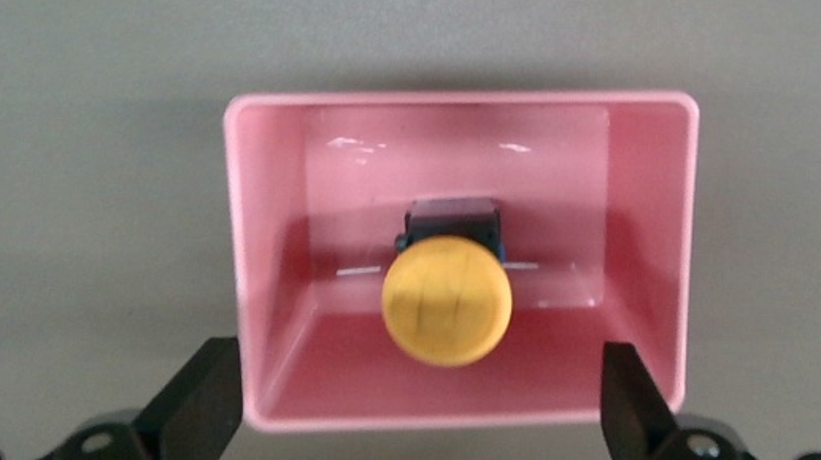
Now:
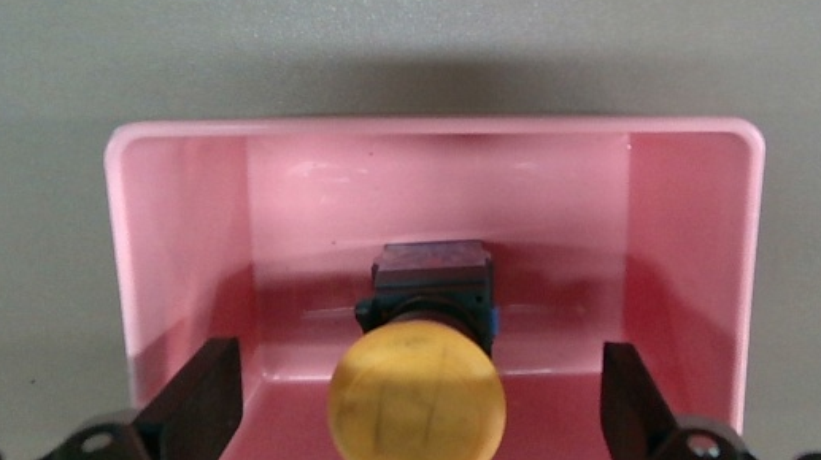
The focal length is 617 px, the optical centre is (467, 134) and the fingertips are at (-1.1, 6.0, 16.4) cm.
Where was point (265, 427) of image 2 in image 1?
[319, 342]
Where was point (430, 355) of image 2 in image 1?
[457, 258]
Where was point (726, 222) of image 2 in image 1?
[673, 178]
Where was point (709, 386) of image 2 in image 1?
[663, 310]
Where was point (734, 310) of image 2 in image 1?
[679, 244]
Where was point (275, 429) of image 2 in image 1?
[327, 343]
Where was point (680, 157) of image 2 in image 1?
[639, 126]
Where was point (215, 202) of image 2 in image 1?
[286, 161]
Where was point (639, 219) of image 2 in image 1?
[610, 179]
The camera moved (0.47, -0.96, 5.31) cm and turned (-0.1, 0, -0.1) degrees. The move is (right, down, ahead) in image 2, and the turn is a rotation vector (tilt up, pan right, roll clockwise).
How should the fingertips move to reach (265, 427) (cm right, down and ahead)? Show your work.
Match in image 1: (319, 342)
Lens distortion: small
With the camera's turn undone = (319, 342) rotated by (0.1, 0, 0.1) degrees = (319, 341)
Parallax in y = 341 − 427 = -86 px
Pixels from centre = 341 − 134 = 207 px
Depth = (focal length × move down − pixels from centre × move ahead) / parallax = (617 × (-0.96) − 207 × 5.31) / (-86) = (-592.32 − 1099.17) / (-86) = -1691.49 / (-86) = 19.7 cm
Right of the camera ≈ -6.5 cm
Down from the camera ≈ 9.5 cm
Offset = (right, down, depth) − fingertips = (-6.5, 9.5, 19.7) − (-1.1, 6.0, 16.4) = (-5.4, 3.5, 3.3) cm
Between the fingers? no
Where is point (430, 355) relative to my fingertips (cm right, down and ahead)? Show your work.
Match in image 1: (457, 258)
Lens distortion: small
With the camera's turn undone = (457, 258) rotated by (0.1, 0, 0.1) degrees = (457, 257)
Parallax in y = 257 − 355 = -98 px
Pixels from centre = 257 − 134 = 123 px
Depth = (focal length × move down − pixels from centre × move ahead) / parallax = (617 × (-0.96) − 123 × 5.31) / (-98) = (-592.32 − 653.13) / (-98) = -1245.45 / (-98) = 12.7 cm
Right of the camera = (x − centre x) × depth / focal length = (430 − 467) × 12.7 / 617 = -0.8 cm
Down from the camera = (y − centre y) × depth / focal length = (355 − 134) × 12.7 / 617 = 4.5 cm
Offset = (right, down, depth) − fingertips = (-0.8, 4.5, 12.7) − (-1.1, 6.0, 16.4) = (0.3, -1.5, -3.7) cm
Between the fingers? no
